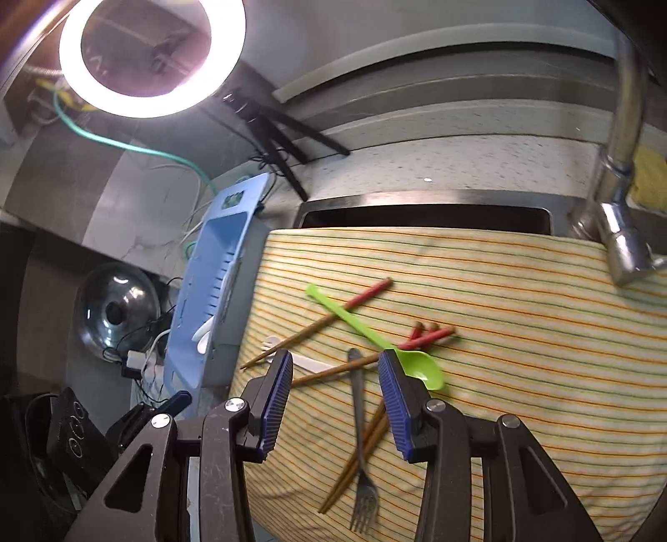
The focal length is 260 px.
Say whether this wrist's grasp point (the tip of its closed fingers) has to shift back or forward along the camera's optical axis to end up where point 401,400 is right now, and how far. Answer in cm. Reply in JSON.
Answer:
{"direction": "back", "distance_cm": 4.8}

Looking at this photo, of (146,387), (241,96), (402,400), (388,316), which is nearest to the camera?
(402,400)

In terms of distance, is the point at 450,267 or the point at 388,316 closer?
the point at 450,267

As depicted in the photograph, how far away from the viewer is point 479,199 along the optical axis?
0.757 feet

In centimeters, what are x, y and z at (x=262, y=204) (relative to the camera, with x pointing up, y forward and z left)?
(16.5, 46.8, 14.1)

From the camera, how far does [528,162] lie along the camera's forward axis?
0.666 feet

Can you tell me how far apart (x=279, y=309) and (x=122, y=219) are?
51.4cm

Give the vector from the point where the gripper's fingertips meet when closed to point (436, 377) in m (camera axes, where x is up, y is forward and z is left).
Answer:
(-0.027, 0.039, -0.072)

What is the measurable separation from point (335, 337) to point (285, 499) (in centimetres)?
20.2

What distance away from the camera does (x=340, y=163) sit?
0.379m

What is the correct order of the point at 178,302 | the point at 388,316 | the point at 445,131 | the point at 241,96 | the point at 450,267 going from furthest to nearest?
the point at 178,302 → the point at 445,131 → the point at 241,96 → the point at 388,316 → the point at 450,267

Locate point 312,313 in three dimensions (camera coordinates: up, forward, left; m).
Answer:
(-0.026, 0.274, 0.024)

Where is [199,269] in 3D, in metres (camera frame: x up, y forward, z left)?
(0.038, 0.430, 0.253)

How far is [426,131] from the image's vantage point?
280 millimetres

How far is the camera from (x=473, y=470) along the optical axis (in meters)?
0.135

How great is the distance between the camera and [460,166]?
256 mm

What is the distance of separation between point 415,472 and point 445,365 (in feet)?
0.304

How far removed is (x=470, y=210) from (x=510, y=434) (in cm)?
23.6

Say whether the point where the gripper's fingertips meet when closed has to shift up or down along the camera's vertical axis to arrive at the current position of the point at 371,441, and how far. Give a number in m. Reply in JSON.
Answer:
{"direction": "down", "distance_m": 0.093}

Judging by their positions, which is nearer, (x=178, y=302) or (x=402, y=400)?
(x=402, y=400)

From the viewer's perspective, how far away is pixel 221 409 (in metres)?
0.072

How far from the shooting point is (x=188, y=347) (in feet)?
1.384

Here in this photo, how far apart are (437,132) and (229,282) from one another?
0.336m

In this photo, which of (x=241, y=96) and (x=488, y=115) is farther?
(x=241, y=96)

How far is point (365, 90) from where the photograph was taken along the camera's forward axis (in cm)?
27.0

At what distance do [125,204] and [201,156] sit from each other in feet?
0.754

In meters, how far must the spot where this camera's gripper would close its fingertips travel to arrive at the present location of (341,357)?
0.114
